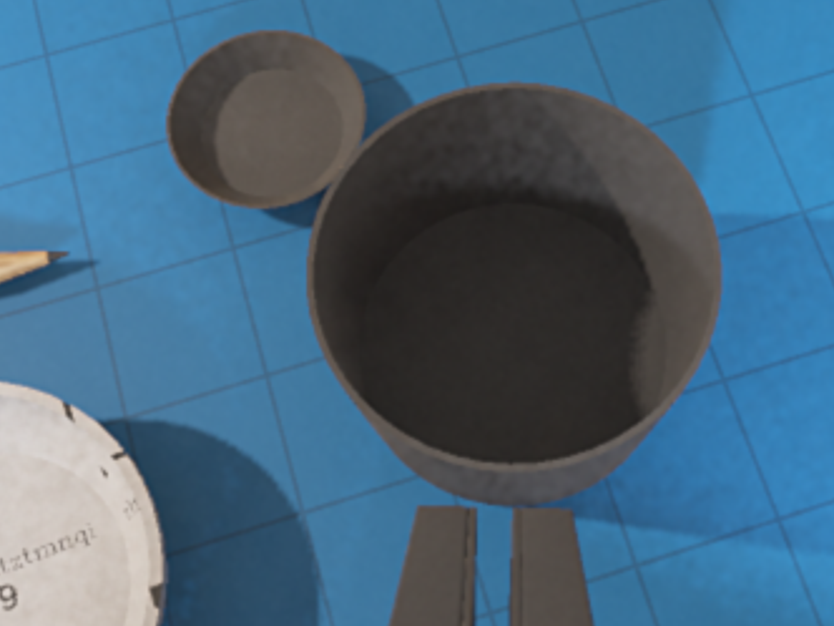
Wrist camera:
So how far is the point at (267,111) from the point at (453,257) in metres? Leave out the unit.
0.068
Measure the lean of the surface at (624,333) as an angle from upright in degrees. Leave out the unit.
90
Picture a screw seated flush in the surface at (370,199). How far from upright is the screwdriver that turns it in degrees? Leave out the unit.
88
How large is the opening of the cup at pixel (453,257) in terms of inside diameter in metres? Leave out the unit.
0.082
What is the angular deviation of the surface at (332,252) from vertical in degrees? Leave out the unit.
2
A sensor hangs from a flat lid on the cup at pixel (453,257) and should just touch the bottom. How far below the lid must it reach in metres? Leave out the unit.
0.055
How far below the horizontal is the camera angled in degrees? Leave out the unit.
71
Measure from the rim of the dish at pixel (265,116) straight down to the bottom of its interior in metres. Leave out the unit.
0.008
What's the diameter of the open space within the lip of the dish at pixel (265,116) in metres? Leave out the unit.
0.051
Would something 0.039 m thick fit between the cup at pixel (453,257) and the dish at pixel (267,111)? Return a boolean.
false
